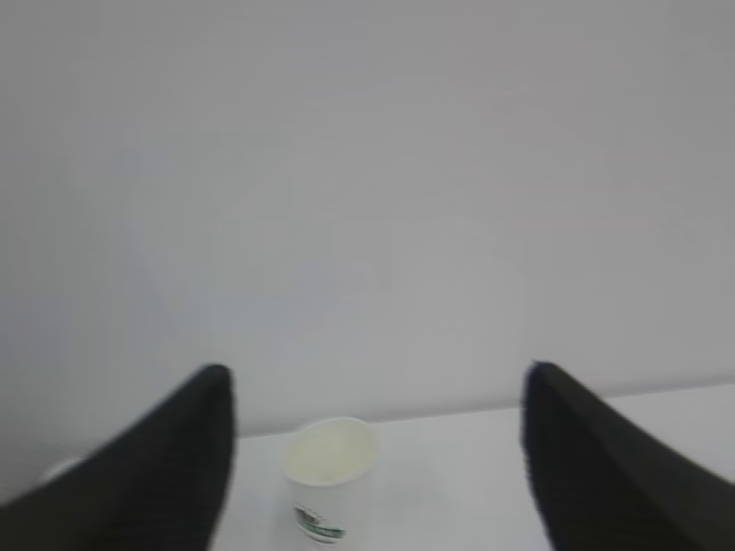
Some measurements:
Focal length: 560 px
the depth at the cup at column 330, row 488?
Depth: 45.2cm.
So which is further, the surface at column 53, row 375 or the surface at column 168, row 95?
The surface at column 53, row 375 is further.
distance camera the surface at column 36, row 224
About 58.6cm from the camera.
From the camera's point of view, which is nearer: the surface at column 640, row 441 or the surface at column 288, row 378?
The closer one is the surface at column 640, row 441.
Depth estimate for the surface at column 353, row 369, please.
I'd estimate 70.0cm.
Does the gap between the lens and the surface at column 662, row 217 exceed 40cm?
yes
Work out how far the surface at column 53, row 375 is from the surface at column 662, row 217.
Close to 72.2cm.
